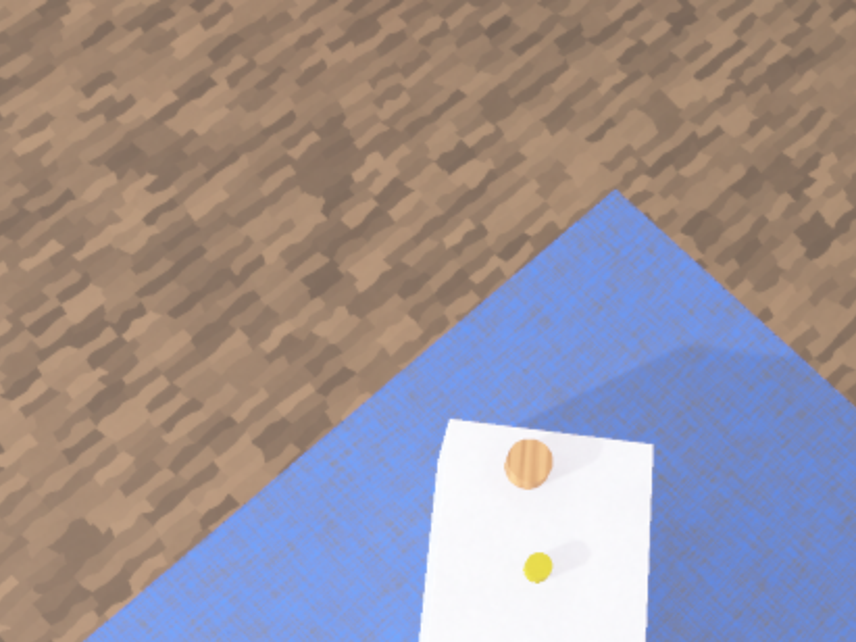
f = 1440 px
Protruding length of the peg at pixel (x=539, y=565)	0.8 cm
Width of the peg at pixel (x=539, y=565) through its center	1.2 cm
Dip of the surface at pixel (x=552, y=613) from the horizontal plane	0 degrees
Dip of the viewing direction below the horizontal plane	64 degrees
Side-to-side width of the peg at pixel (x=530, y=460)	2.0 cm
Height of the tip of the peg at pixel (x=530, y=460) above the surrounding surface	1.0 cm
